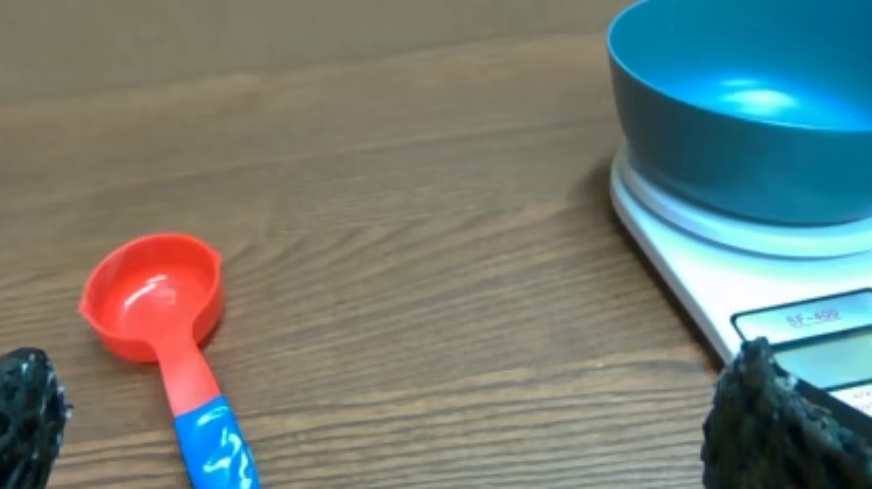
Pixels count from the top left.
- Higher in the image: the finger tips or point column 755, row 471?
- The finger tips are higher in the image.
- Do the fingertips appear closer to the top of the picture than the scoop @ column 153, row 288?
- No.
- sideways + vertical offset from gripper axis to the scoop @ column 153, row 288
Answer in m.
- The in-plane displacement from the gripper axis to the scoop @ column 153, row 288 amounts to 0.124 meters left and 0.145 meters down.
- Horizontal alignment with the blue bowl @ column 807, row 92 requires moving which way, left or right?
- It's right for the blue bowl @ column 807, row 92.
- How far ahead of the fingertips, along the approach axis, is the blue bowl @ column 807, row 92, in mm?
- Roughly 293 millimeters.
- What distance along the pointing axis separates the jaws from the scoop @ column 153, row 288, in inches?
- Something like 8.2 inches.
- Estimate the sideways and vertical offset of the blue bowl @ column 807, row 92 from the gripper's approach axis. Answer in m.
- It's 0.233 meters right and 0.071 meters down in the gripper's frame.
